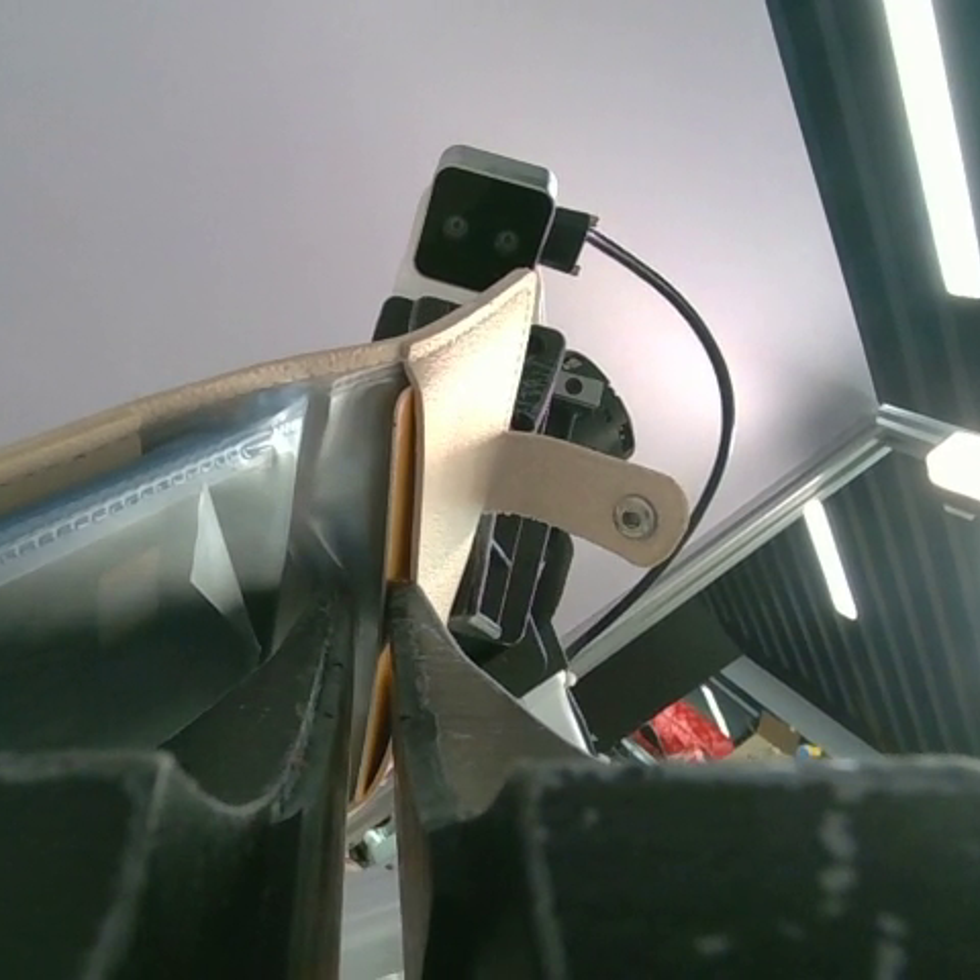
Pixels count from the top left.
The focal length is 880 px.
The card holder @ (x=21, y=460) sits 70mm from the gripper's fingertips.
